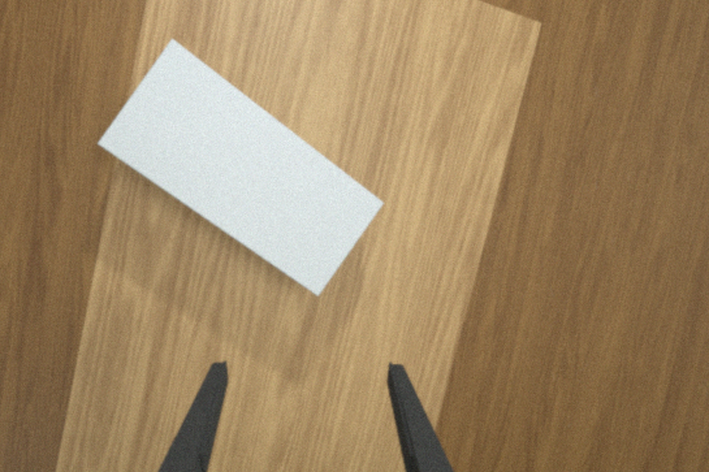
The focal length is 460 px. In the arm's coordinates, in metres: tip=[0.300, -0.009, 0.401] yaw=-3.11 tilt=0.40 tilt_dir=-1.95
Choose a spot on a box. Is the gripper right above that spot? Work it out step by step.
Box: pixel (241, 168)
Going straight down, the gripper lands at: (256, 262)
Error right in the image ≈ -0.015 m
Error up in the image ≈ 0.083 m
Image right, in the arm's axes = (cos(yaw), sin(yaw)) = (cos(-3.11), sin(-3.11)) = (-1.000, -0.032)
Image up, in the arm's axes = (-sin(yaw), cos(yaw)) = (0.032, -1.000)
Move = error right × image right + error up × image up = -0.015 × (-1.000, -0.032) + 0.083 × (0.032, -1.000) = (0.018, -0.083) m
Target = tip + move = (0.300, -0.009) + (0.018, -0.083) = (0.318, -0.092) m
Length of the move = √(0.018² + (-0.083)²) = 0.085 m
Lined up (within 0.02 m)? 0.085 ≥ 0.02, so no
